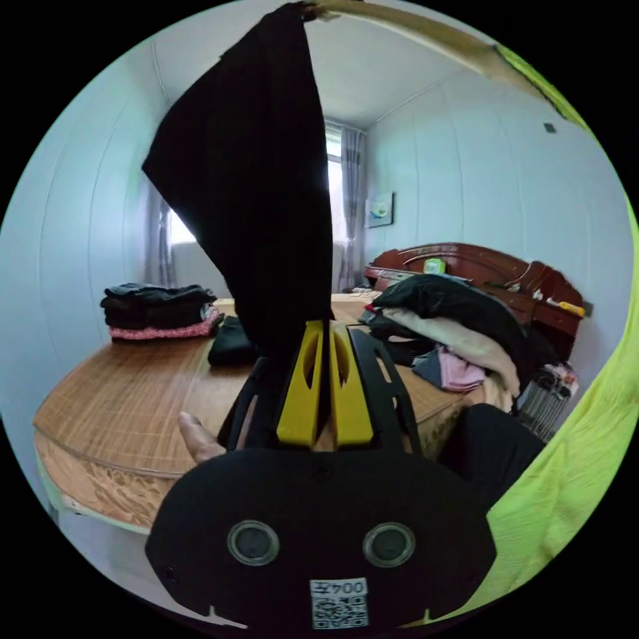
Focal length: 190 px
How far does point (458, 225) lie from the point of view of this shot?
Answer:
Point (458, 225) sits about 128.0 cm away.
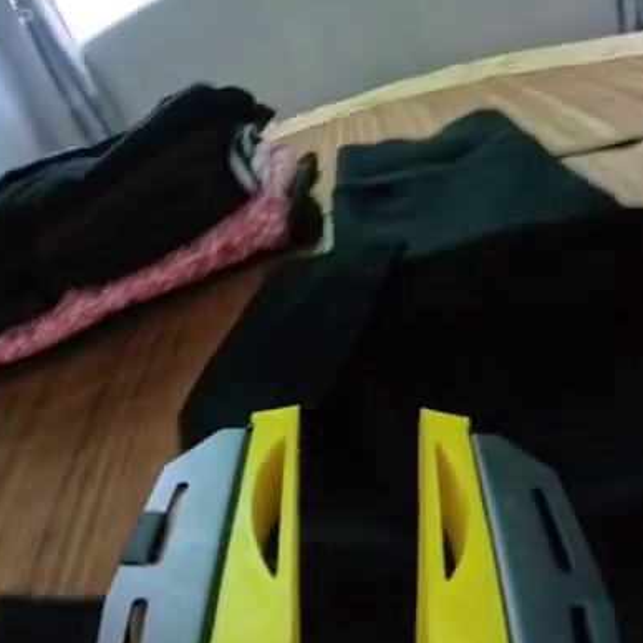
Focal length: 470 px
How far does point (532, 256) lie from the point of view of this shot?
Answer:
Point (532, 256) sits about 29.4 cm away.
